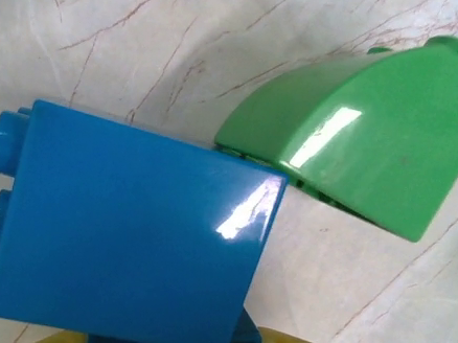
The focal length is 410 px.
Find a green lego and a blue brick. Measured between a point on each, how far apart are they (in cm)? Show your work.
Green lego: pixel (375, 132), depth ~ 6.3 cm
Blue brick: pixel (129, 231), depth ~ 5.9 cm
Offset in the image plane ~ 4.1 cm
Depth offset = 6.3 - 5.9 = 0.4 cm
Straight-line distance = sqrt(offset in the image plane**2 + depth offset**2) = sqrt(4.1**2 + 0.4**2) = 4.1 cm
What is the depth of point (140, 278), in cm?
6.1
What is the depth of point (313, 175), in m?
0.06
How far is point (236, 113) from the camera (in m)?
0.09
